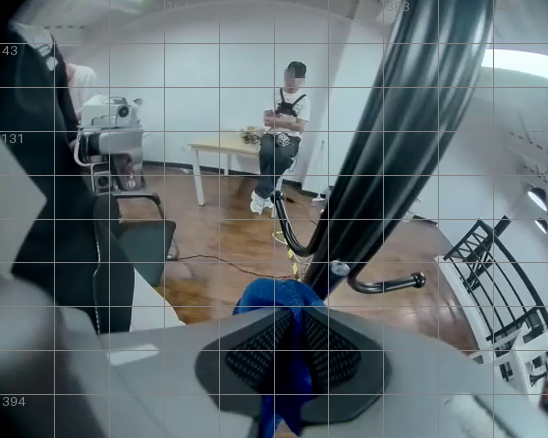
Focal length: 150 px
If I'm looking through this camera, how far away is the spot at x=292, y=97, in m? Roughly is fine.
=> 1.3 meters
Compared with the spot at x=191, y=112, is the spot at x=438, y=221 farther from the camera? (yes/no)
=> Yes
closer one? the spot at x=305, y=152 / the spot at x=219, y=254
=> The spot at x=219, y=254
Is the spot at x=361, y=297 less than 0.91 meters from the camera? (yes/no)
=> No
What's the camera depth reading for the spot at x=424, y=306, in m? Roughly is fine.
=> 1.1 meters
